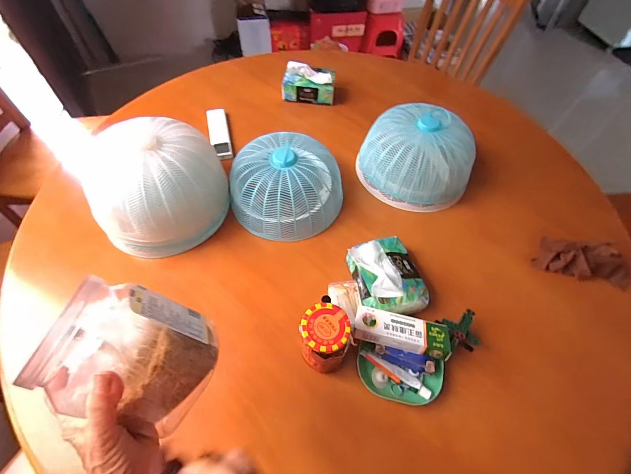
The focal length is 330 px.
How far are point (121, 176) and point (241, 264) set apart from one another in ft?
0.832

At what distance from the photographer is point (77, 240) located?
619 mm

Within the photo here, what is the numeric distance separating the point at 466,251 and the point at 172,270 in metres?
0.566

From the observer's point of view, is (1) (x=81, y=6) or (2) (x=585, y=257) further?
(1) (x=81, y=6)

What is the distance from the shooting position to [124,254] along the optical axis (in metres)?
0.604

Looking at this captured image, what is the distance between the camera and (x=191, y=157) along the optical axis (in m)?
0.555

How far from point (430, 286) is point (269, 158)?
391 millimetres

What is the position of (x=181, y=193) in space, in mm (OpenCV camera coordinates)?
(-220, -71, 537)

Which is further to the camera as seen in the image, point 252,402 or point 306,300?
point 306,300

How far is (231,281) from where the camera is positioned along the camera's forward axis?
0.595 metres

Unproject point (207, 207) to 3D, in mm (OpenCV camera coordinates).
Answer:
(-197, -53, 597)

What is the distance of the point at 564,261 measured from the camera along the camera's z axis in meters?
0.581

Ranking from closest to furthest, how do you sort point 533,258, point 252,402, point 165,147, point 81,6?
point 252,402 < point 165,147 < point 533,258 < point 81,6

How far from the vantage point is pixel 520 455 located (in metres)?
0.468

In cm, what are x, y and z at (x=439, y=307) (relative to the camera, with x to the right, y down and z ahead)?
(21.9, 12.5, 57.9)

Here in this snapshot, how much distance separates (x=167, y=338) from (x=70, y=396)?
0.271ft

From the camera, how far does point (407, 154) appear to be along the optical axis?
2.076 ft

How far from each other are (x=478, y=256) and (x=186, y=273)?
55.9cm

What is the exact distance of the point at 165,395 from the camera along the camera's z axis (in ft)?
0.948

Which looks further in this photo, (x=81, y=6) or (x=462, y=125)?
(x=81, y=6)

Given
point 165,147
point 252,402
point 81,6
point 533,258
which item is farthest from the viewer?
point 81,6

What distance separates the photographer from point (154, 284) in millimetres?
573

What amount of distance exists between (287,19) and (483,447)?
2.557 m
